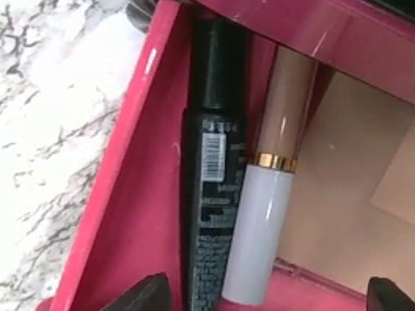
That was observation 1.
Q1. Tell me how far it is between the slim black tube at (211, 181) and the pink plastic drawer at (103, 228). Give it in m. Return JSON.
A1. {"result_m": 0.032}

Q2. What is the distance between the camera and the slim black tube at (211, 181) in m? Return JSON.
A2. {"result_m": 0.174}

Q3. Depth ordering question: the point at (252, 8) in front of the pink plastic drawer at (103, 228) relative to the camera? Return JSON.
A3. {"result": true}

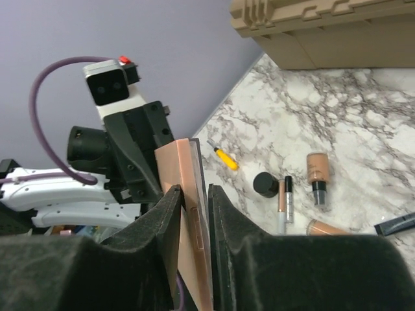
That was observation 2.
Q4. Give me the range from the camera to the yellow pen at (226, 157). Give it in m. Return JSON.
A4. {"result_m": 0.625}

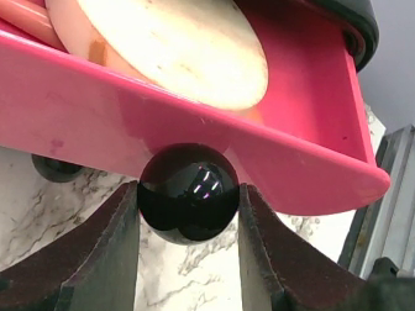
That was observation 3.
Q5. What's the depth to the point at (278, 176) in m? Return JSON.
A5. {"result_m": 0.169}

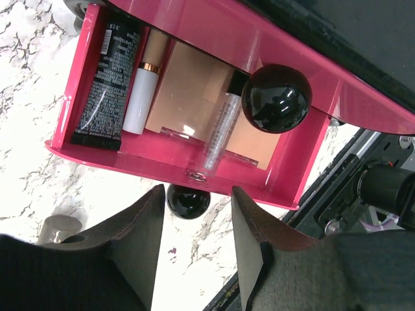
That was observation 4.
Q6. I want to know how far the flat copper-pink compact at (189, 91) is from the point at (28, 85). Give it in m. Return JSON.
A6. {"result_m": 0.138}

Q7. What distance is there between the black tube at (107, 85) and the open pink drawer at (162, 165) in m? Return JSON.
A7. {"result_m": 0.063}

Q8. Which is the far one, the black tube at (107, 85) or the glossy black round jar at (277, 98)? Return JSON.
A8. {"result": "black tube"}

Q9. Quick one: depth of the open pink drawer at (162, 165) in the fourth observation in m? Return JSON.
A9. {"result_m": 0.178}

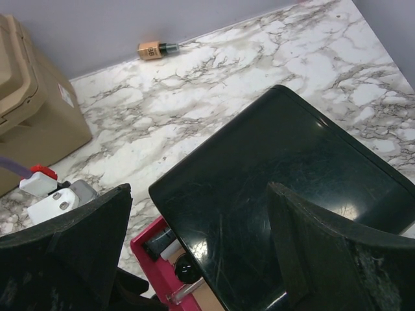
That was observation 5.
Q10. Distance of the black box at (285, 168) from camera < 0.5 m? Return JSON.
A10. {"result": true}

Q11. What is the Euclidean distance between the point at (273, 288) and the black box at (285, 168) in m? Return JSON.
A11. {"result_m": 0.105}

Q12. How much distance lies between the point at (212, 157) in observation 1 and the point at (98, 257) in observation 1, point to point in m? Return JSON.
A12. {"result_m": 0.042}

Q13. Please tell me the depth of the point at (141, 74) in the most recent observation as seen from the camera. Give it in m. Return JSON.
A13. {"result_m": 0.598}

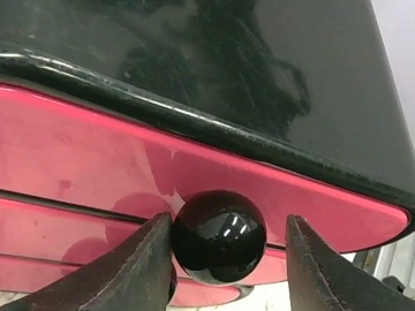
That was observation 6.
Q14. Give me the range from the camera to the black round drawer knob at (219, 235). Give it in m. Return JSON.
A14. {"result_m": 0.131}

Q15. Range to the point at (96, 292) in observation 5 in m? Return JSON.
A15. {"result_m": 0.102}

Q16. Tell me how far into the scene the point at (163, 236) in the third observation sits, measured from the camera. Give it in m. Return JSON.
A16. {"result_m": 0.142}

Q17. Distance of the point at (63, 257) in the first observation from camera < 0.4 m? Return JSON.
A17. {"result": true}

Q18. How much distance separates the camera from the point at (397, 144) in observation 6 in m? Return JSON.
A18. {"result_m": 0.171}

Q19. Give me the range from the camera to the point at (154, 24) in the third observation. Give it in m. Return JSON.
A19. {"result_m": 0.159}

